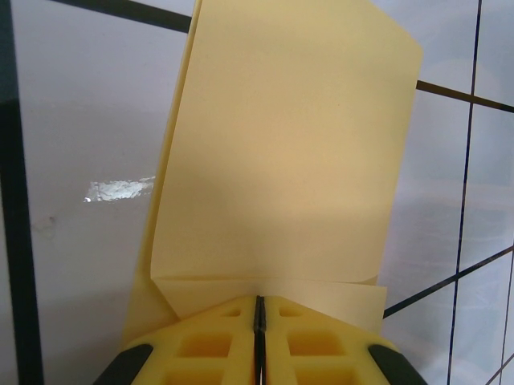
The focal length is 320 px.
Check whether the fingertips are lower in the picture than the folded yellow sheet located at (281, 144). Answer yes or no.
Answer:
Yes
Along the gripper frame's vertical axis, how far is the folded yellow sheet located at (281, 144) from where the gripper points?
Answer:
44 millimeters up
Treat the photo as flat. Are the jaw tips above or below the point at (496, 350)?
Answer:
Above
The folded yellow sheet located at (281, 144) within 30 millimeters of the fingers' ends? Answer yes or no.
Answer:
No
